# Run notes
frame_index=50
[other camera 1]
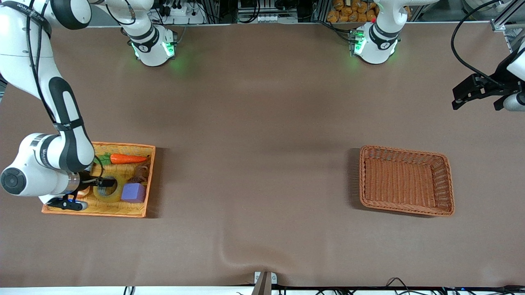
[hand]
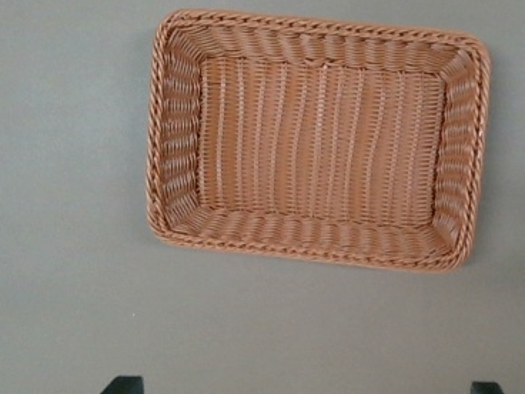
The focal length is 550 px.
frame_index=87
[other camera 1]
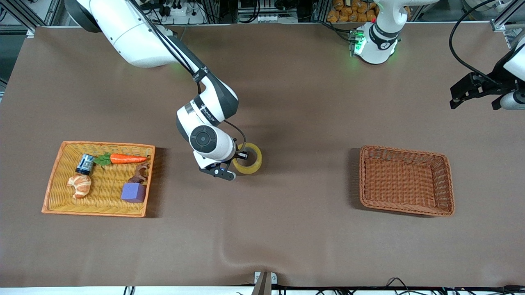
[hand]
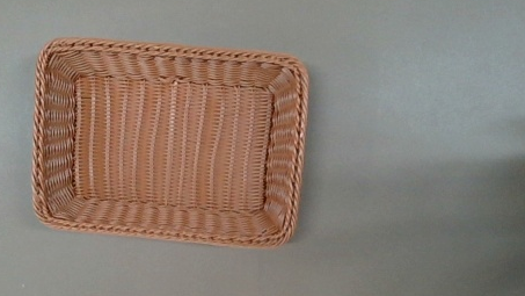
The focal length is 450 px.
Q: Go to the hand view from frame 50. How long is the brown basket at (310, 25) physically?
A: 0.345 m.
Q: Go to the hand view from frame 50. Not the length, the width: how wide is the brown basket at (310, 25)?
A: 0.244 m.
